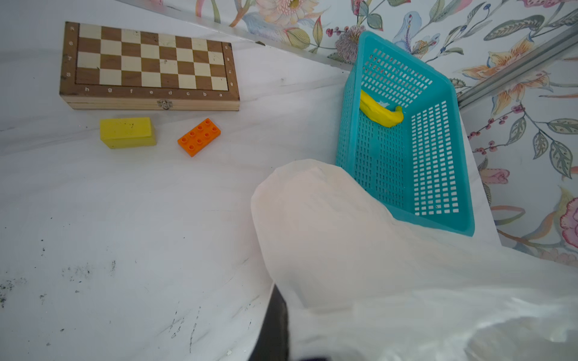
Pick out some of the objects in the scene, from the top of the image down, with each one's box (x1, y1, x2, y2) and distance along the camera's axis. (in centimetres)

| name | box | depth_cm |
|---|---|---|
| teal plastic basket | [336, 32, 474, 236] | 46.9 |
| yellow toy banana | [360, 91, 404, 128] | 46.8 |
| yellow block | [100, 117, 156, 149] | 28.0 |
| orange toy brick | [178, 119, 221, 157] | 32.9 |

